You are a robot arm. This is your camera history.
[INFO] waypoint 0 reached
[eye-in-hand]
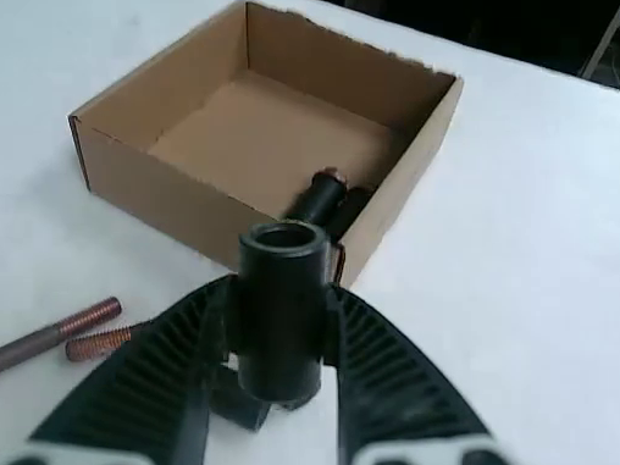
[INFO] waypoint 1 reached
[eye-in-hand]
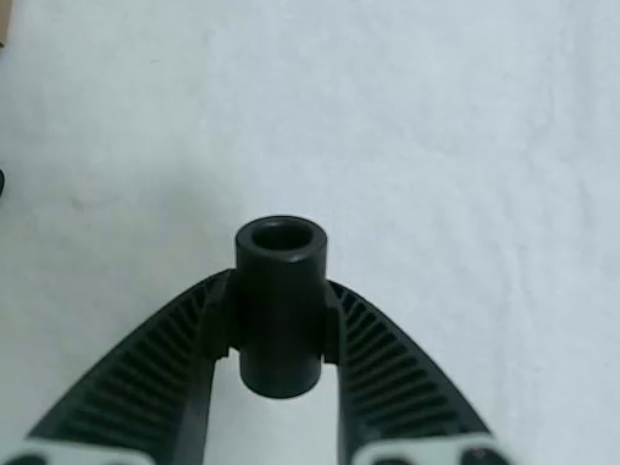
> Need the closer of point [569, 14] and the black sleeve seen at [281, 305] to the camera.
The black sleeve seen at [281, 305]
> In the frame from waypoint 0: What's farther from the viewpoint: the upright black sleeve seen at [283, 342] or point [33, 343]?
Point [33, 343]
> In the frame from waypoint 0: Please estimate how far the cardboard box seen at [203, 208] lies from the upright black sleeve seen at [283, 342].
148 mm
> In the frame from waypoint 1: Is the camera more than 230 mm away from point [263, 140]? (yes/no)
No
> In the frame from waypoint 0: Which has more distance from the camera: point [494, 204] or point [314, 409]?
Point [494, 204]
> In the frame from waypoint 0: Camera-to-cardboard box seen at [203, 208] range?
262 mm
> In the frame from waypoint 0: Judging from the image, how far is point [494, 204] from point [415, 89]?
84 mm
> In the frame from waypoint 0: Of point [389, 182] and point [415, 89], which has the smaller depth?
Point [389, 182]
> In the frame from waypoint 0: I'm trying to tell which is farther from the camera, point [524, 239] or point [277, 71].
Point [277, 71]
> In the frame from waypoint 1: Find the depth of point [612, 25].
171 mm
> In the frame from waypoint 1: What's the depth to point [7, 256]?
160 mm
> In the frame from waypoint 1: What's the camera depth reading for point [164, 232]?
163 mm
